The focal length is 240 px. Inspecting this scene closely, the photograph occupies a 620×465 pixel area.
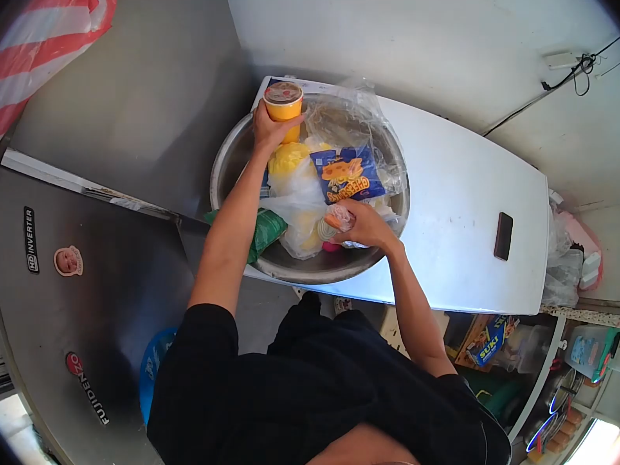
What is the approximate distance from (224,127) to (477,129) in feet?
3.100

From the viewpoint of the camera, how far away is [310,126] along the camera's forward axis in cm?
51.6

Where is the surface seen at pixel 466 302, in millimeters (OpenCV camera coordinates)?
(516, 228, 646)

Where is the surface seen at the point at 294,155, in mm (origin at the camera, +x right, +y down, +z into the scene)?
(-35, -175, 522)

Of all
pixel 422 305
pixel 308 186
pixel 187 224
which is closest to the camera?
pixel 422 305

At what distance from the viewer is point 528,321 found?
0.889 meters

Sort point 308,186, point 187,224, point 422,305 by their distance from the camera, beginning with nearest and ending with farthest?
point 422,305 < point 308,186 < point 187,224

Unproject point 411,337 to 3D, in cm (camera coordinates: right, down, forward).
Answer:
(18.6, 19.4, 38.4)

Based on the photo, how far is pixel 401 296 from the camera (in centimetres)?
40.9

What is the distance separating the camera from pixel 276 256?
1.917 feet

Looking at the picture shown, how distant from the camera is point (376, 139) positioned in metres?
0.445

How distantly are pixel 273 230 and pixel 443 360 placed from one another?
0.435 metres

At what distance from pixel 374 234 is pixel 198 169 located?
49.8 centimetres

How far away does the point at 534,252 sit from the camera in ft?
2.077

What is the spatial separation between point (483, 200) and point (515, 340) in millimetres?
989

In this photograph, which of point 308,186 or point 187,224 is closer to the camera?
point 308,186

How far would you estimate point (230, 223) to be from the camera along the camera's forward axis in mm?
368

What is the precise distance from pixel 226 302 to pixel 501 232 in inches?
34.07

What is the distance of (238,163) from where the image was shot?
1.838 feet

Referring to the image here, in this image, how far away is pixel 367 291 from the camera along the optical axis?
652mm

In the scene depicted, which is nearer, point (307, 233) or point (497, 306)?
point (307, 233)

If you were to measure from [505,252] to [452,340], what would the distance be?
1286 mm
